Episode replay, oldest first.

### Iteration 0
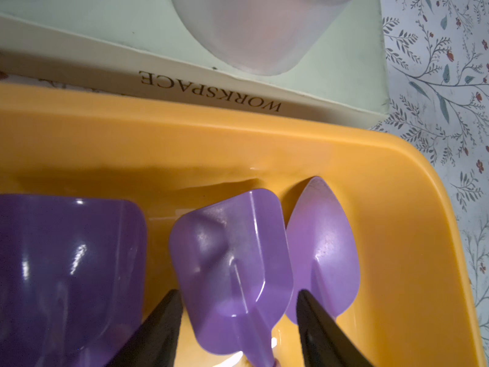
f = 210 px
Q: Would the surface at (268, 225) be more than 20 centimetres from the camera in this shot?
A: Nope.
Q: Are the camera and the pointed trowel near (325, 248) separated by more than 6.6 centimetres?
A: Yep.

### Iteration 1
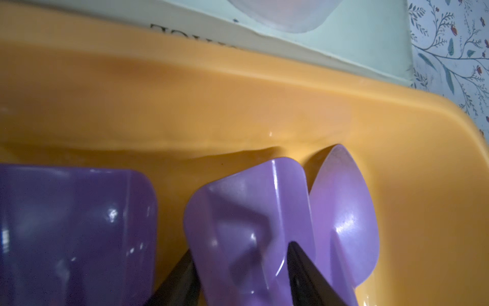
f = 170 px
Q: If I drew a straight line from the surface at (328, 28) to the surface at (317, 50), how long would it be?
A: 1.9 centimetres.
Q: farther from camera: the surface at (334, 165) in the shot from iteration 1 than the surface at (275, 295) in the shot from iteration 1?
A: Yep.
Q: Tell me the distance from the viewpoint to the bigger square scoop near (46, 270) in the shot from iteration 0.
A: 8.0 centimetres.
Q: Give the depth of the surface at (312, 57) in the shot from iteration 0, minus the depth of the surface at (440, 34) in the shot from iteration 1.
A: -9.7 centimetres.
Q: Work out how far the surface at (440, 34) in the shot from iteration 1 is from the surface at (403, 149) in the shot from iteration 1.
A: 26.8 centimetres.
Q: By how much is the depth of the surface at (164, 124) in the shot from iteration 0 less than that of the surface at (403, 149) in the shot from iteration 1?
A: 3.6 centimetres.
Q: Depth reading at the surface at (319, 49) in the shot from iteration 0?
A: 14.6 centimetres.
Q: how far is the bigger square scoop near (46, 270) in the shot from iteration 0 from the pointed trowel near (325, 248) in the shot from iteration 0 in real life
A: 15.2 centimetres.
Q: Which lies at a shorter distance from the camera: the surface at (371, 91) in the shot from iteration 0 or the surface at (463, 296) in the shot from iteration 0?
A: The surface at (463, 296) in the shot from iteration 0.
